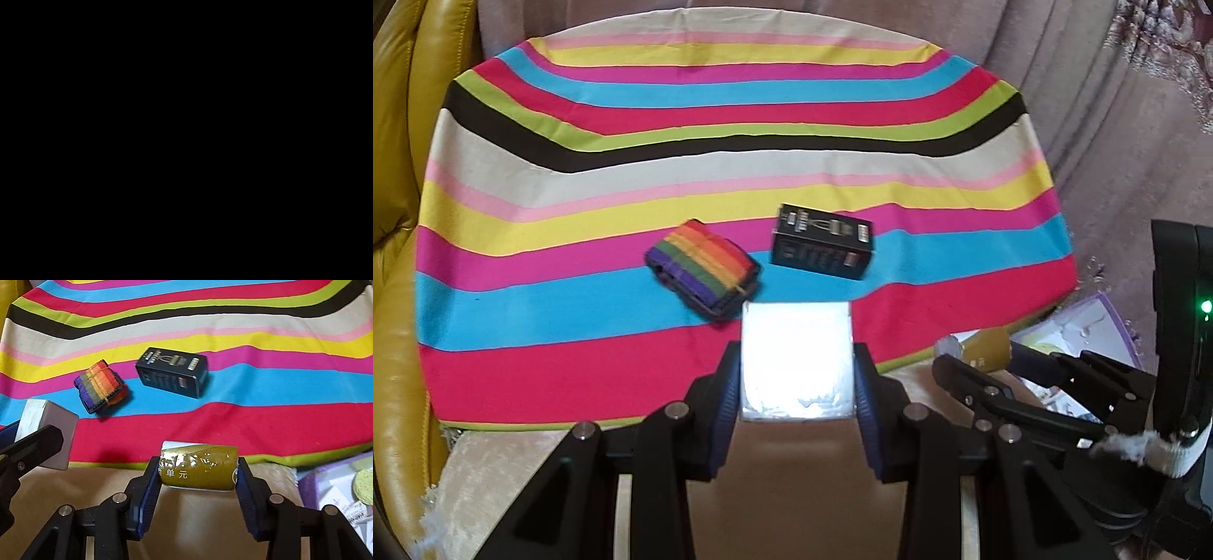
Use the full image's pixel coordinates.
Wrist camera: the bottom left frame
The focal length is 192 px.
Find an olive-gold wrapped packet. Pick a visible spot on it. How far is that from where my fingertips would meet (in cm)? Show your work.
Where the fingertips would meet: at (197, 464), depth ≈ 12.9 cm
Olive-gold wrapped packet: at (198, 467), depth ≈ 10.2 cm
Forward = object depth − fingertip depth = 10.2 − 12.9 = -2.7 cm
Right of the fingertips ≈ 0.0 cm
Down from the fingertips ≈ -0.6 cm
Straight-line distance = √(forward² + right² + down²) = √((-2.7)² + 0.0² + (-0.6)²) = 2.8 cm
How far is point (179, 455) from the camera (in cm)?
10.5
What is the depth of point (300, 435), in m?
0.196
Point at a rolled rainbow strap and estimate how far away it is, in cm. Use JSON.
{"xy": [102, 385], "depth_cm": 22.2}
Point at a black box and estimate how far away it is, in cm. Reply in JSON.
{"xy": [174, 375], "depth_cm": 21.3}
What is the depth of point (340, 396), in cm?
22.1
